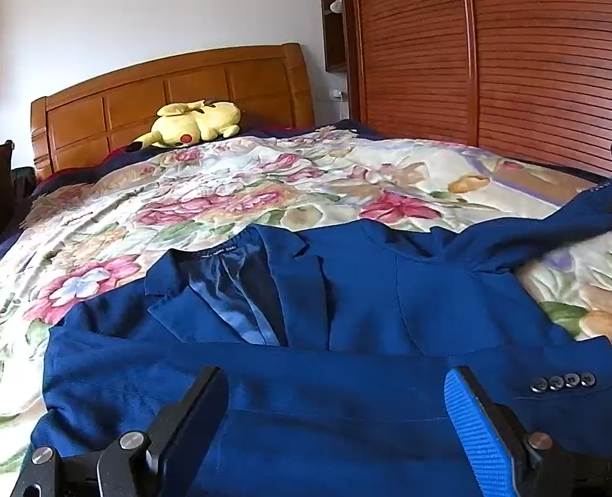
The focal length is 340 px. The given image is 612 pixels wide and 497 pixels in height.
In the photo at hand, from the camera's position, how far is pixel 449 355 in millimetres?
227

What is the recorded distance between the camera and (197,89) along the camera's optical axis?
145.7cm

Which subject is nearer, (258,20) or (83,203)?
(83,203)

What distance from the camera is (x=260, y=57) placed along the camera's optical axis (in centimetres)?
154.9

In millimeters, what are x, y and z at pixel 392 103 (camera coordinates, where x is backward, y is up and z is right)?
(-1262, 588, 333)

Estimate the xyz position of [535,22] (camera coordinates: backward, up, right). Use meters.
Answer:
(-0.590, 0.610, 0.563)

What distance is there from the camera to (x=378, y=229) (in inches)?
16.20

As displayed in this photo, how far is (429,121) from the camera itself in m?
1.089

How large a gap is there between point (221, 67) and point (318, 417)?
1683 millimetres

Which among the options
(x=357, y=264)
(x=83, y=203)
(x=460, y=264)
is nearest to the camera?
(x=460, y=264)

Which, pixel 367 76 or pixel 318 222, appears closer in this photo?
pixel 318 222

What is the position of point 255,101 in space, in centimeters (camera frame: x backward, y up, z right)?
(-158.8, 73.7, -25.7)

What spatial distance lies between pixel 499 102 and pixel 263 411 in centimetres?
97.7

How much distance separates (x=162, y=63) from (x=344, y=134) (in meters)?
0.948

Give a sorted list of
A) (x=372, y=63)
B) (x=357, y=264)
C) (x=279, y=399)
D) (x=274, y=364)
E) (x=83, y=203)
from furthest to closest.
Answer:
(x=372, y=63) → (x=83, y=203) → (x=357, y=264) → (x=274, y=364) → (x=279, y=399)

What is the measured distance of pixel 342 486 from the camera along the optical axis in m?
0.144

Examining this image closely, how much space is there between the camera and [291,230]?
1.652 feet

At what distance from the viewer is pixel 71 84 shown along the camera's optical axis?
4.031 ft

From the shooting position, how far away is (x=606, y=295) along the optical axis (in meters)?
0.265

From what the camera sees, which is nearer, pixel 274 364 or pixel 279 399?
pixel 279 399

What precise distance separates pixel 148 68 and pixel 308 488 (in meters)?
1.720

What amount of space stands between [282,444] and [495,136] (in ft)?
3.212

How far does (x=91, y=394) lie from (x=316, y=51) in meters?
1.947
